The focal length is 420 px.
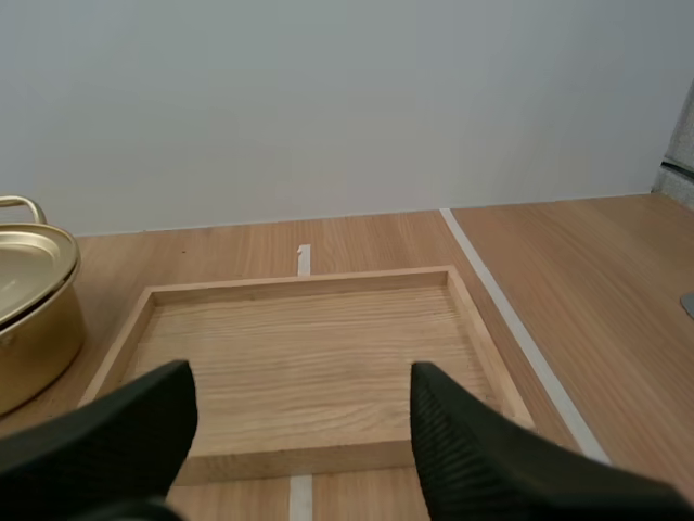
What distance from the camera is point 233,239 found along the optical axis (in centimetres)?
45.7

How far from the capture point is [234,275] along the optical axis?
1.307ft

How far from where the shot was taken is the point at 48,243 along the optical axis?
1.042 feet

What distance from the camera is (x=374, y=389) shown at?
0.27m

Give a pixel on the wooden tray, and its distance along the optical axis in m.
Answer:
(305, 284), 0.346 m

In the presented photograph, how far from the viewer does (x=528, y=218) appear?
18.22 inches

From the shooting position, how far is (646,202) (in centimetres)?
48.3

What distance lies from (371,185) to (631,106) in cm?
29.2

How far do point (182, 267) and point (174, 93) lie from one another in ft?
0.55

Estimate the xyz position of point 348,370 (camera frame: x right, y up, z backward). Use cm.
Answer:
(-0.1, -7.1, -28.2)

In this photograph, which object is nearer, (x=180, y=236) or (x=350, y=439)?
(x=350, y=439)

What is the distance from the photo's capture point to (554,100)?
17.22 inches

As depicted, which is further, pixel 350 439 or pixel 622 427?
pixel 622 427

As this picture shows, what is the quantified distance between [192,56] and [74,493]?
1.325 ft

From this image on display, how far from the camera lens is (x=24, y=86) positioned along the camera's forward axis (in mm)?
387

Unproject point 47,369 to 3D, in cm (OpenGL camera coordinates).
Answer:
(-20.6, -7.1, -28.4)

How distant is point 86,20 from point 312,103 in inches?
8.17

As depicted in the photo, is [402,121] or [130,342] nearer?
[130,342]
